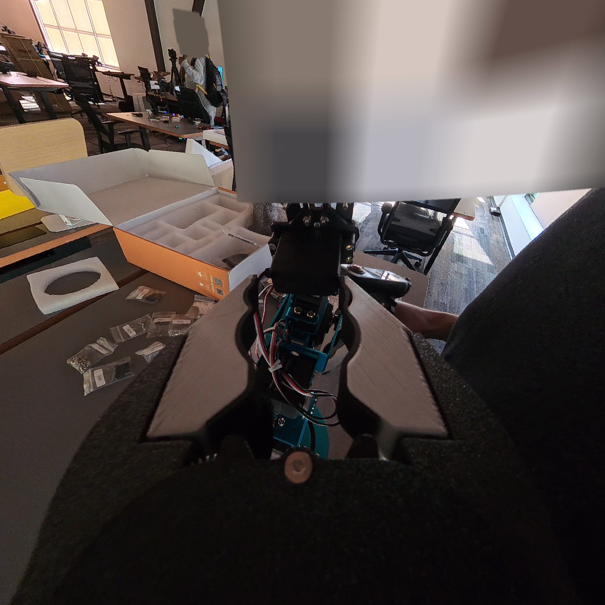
Which would the camera see as farther away: the person at (199, 75) or the surface at (352, 314)? Answer: person at (199, 75)
camera to the dark table at (39, 392) distance pls
Use mm. Digits only. Answer: 350
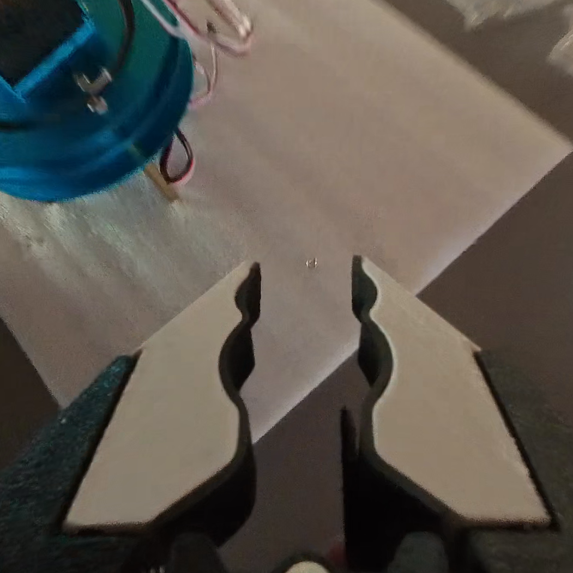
Which would the camera see as farther away: the surface at (290, 517) or the plate at (299, 147)? Answer: plate at (299, 147)
camera to the surface at (342, 300) distance pls
Use mm. Digits only. Answer: 217
